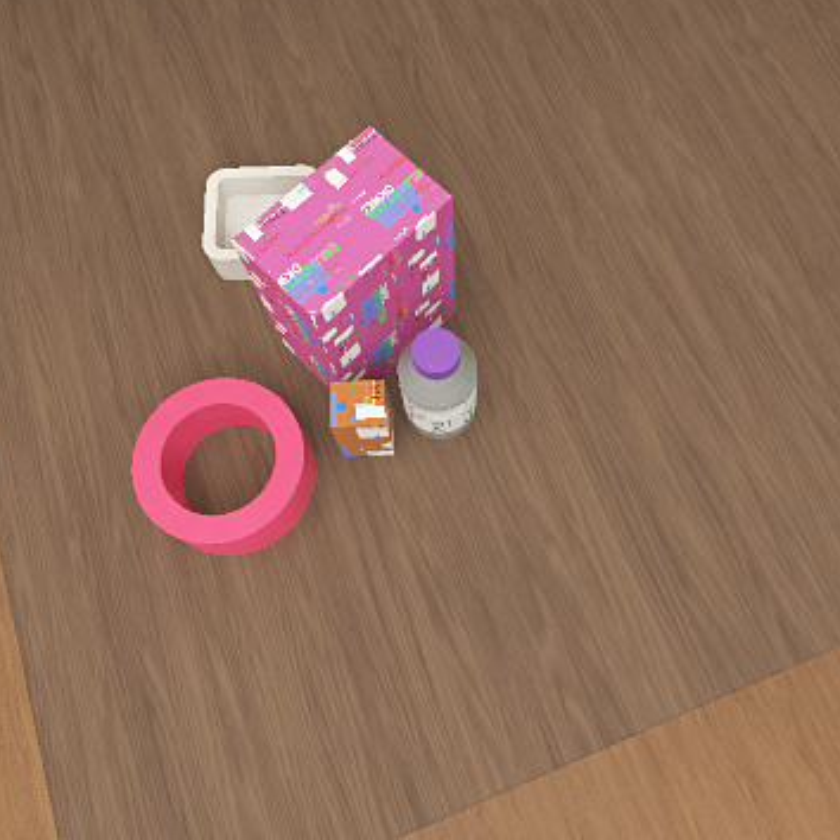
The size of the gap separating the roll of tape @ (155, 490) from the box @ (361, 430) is 2.2 cm.
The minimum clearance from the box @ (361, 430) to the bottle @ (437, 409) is 0.9 cm.
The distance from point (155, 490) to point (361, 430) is 13.9 cm.
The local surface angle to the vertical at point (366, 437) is 0°.
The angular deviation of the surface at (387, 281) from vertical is 0°.
